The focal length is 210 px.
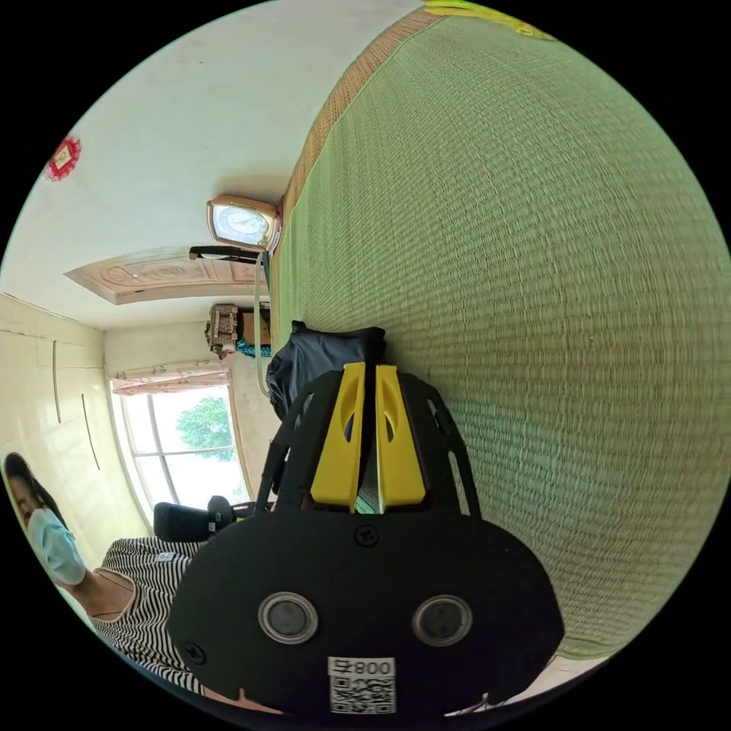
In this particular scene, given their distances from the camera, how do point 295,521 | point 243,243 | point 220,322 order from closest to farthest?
point 295,521 < point 243,243 < point 220,322

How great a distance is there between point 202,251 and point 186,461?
3.180 m

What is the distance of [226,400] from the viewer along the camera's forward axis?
8.902ft

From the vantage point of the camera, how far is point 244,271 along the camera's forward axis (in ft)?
5.061

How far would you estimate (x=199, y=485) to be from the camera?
8.288ft

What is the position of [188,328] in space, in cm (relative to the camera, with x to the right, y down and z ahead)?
(-251.3, -57.7, 235.0)

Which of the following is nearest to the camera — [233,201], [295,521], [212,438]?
[295,521]

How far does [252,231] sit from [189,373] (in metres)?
2.487

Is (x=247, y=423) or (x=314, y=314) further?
(x=247, y=423)

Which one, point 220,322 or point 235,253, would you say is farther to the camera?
point 220,322

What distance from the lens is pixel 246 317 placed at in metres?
2.174

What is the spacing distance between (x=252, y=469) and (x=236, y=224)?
3202 mm

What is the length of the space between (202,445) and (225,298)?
2.268 m

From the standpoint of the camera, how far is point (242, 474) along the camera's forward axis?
8.875 ft

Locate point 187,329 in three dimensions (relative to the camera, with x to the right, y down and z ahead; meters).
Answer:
(-2.525, -0.567, 2.347)

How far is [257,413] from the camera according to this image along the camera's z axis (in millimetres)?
2863

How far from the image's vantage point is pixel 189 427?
97.46 inches

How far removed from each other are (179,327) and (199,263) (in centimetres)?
174.1

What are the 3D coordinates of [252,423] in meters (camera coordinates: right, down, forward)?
(-1.695, 0.787, 2.827)

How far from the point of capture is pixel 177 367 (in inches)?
89.42

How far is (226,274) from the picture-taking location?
60.36 inches

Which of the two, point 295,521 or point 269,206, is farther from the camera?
point 269,206

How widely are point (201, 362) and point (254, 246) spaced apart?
2.283 meters
